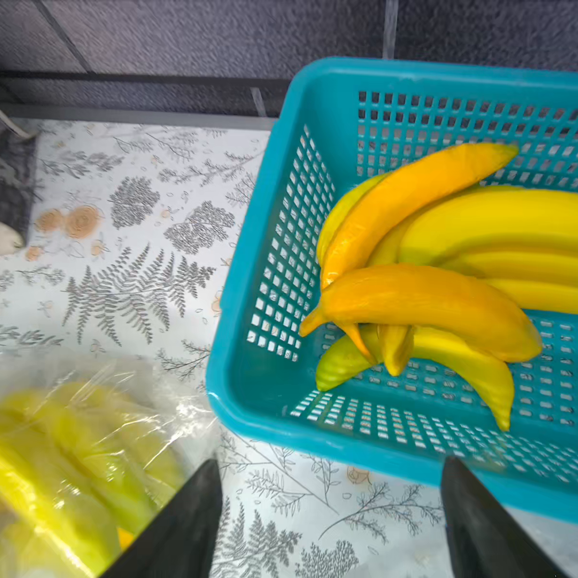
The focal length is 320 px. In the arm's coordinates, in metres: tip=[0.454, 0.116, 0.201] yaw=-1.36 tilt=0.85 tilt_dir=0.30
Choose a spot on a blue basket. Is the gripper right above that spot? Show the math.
Blue basket: pixel (510, 80)
Spot straight below the gripper: (343, 456)
Offset right in the image ≈ 0.124 m
Offset up in the image ≈ 0.232 m
Image right, in the arm's axes = (cos(yaw), sin(yaw)) = (cos(-1.36), sin(-1.36)) = (0.209, -0.978)
Image up, in the arm's axes = (-sin(yaw), cos(yaw)) = (0.978, 0.209)
Move = offset right * image right + offset up * image up = 0.124 * (0.209, -0.978) + 0.232 * (0.978, 0.209) = (0.253, -0.073) m
Goal = tip + move = (0.454, 0.116) + (0.253, -0.073) = (0.707, 0.043) m
Distance to move = sqrt(0.253^2 + (-0.073)^2) = 0.263 m
Lined up (within 0.02 m)? 0.263 >= 0.02, so no
